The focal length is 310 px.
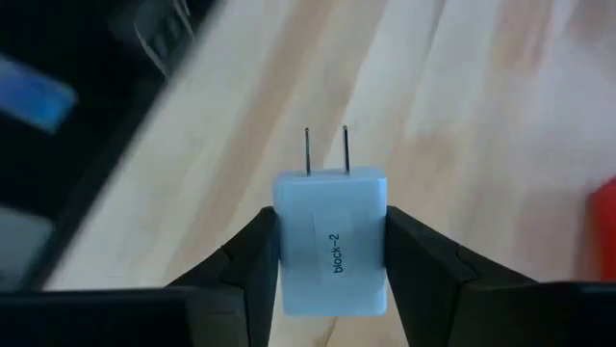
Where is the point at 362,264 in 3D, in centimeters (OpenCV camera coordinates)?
(1.8, 2.9, 9.7)

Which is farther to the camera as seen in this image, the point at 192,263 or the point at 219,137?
the point at 219,137

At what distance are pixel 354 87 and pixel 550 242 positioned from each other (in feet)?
0.56

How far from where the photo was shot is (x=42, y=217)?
21.9cm

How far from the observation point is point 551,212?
0.21m

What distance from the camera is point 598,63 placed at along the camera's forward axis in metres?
0.24

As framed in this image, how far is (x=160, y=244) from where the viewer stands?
0.21m

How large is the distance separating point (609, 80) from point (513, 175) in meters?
0.11

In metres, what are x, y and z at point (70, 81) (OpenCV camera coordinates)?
(-0.190, -0.072, 0.250)

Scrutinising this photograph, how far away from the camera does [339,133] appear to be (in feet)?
0.75

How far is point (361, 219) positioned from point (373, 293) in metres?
0.03

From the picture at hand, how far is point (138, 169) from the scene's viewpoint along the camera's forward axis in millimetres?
227

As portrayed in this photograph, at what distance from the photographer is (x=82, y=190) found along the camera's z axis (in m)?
0.22

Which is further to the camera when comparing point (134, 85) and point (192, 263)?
point (134, 85)

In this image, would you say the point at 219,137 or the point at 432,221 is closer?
the point at 432,221

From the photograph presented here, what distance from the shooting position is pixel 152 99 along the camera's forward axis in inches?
9.54

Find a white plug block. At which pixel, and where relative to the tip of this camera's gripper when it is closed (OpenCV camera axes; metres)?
(331,240), offset (-0.003, 0.003, -0.013)

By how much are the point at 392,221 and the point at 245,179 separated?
0.15 metres
